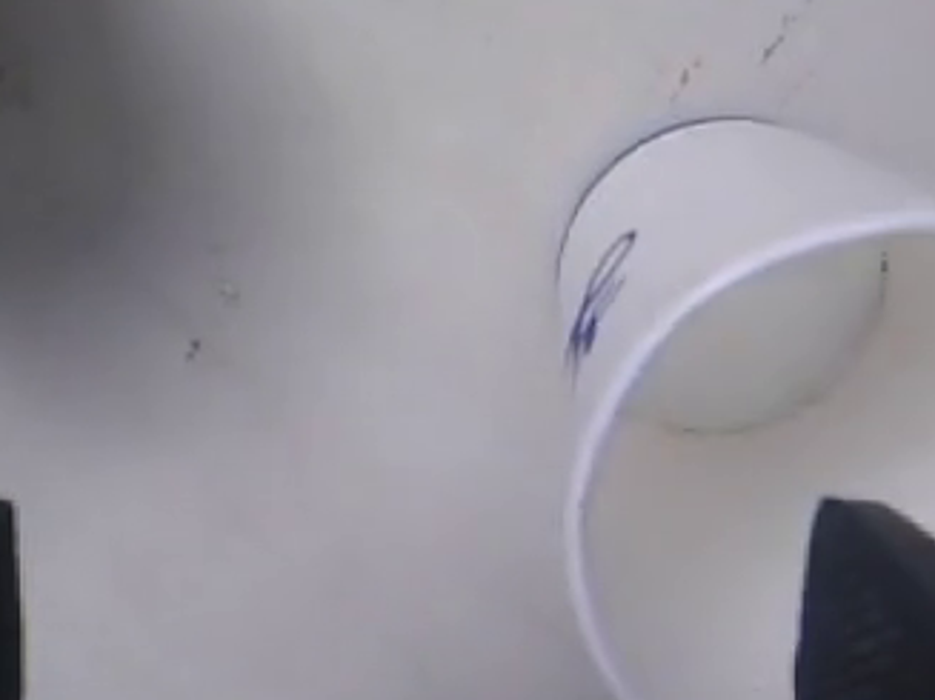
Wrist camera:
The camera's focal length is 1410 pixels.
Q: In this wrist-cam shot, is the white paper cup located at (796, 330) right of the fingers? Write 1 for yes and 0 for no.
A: 1
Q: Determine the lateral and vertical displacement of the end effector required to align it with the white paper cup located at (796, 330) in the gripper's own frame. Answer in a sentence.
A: Move 6.0 centimetres right and 2.3 centimetres down.
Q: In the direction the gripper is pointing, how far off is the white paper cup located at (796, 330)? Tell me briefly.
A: 10.2 centimetres in the pointing direction.
